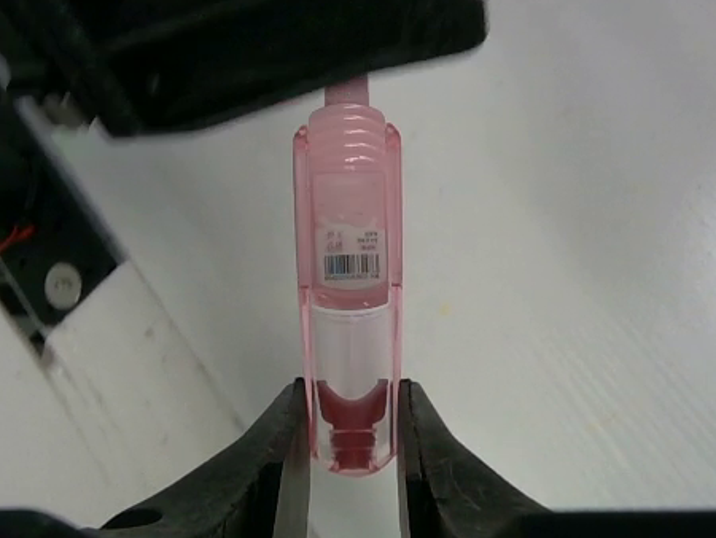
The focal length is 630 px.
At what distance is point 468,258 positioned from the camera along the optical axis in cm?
34.2

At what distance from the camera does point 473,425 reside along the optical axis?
33.5 centimetres

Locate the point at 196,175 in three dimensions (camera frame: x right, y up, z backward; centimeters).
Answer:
(-10.1, 5.8, -40.4)

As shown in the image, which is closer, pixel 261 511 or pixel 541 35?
pixel 261 511

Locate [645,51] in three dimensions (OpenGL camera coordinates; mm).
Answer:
(145, 109, -318)

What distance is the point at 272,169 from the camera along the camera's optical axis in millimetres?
386

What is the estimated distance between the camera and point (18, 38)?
0.445ft

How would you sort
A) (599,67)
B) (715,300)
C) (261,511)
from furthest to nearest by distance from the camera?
1. (599,67)
2. (715,300)
3. (261,511)

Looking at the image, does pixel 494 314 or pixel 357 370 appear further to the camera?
pixel 494 314

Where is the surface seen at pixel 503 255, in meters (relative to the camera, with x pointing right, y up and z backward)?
(0.078, 0.007, -0.336)

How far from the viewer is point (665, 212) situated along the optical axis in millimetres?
310

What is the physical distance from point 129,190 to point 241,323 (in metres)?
0.121

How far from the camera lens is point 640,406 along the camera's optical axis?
0.308 meters

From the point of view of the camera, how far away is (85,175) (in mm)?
434

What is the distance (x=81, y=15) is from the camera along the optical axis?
12.7cm

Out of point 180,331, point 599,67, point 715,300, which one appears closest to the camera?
point 715,300

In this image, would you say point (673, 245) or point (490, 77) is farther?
point (490, 77)

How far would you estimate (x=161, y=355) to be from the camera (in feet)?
1.329

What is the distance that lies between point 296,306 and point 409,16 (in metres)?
0.256

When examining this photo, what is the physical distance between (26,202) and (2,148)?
0.121 ft

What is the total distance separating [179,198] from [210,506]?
35.3 centimetres

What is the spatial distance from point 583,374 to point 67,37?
275 millimetres

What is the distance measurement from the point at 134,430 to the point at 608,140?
33.5 cm
